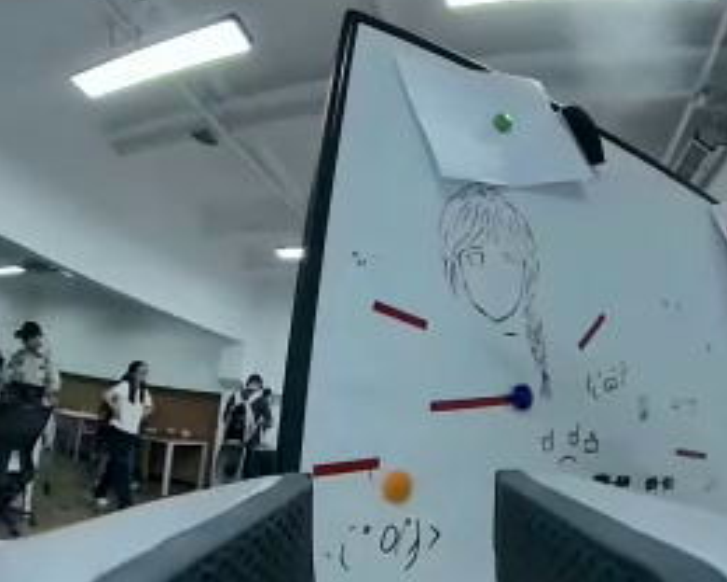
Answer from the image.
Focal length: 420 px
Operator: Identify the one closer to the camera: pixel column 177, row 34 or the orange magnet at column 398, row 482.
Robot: The orange magnet at column 398, row 482.
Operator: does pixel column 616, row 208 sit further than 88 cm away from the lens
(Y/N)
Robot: N.
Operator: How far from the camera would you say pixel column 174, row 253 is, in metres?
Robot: 5.001 m.
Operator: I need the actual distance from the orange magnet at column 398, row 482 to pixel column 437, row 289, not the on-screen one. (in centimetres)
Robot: 20.7 cm.
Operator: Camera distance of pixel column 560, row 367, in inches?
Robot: 19.7 in.
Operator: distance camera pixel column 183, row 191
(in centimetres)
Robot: 465.9 cm.
